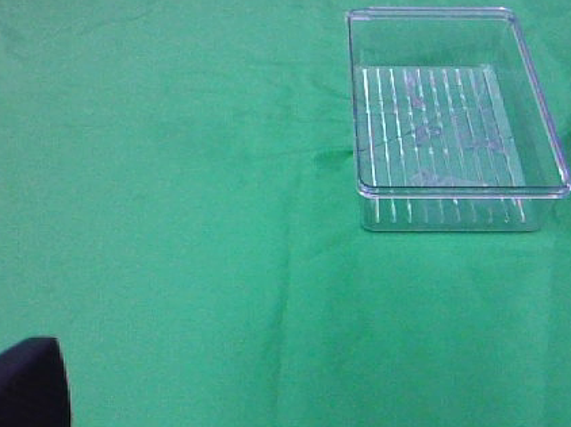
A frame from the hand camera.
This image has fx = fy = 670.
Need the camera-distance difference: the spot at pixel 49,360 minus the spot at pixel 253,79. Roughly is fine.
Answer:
-427 millimetres
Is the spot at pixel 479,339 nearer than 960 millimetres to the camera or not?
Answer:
Yes
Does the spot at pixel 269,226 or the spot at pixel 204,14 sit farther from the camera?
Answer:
The spot at pixel 204,14
